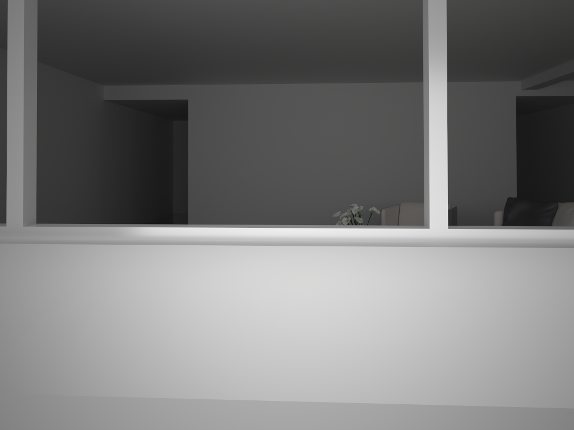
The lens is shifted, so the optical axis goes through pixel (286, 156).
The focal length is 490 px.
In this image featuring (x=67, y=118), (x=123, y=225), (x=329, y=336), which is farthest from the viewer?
(x=67, y=118)

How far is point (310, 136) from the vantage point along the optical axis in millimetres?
7911

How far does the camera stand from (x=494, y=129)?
25.4ft

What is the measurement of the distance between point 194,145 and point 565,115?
6670 millimetres

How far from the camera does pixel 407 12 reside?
419 cm

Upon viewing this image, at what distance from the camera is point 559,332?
2.46 m

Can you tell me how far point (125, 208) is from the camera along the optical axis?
904cm

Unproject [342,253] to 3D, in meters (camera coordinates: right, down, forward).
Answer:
(0.29, 0.50, 2.53)

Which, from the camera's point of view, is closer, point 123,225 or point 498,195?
point 123,225

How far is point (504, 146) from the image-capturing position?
7736 millimetres

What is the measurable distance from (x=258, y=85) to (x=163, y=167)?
14.3 feet

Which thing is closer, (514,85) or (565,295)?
(565,295)

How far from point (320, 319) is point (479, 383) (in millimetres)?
852

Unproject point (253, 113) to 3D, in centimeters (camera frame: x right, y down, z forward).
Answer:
(-55, -68, 797)

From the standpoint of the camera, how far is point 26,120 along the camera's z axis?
2328mm

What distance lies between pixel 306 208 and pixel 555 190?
16.4ft

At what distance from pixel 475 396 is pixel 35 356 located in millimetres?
2291

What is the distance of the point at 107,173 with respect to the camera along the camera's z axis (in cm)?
824

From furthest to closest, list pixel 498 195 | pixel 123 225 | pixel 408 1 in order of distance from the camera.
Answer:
pixel 498 195, pixel 408 1, pixel 123 225

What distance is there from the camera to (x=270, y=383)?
8.33 feet

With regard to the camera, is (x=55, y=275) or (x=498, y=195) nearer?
(x=55, y=275)

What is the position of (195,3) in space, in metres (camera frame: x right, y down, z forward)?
(-0.73, -1.22, 3.94)

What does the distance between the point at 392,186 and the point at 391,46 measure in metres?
2.98
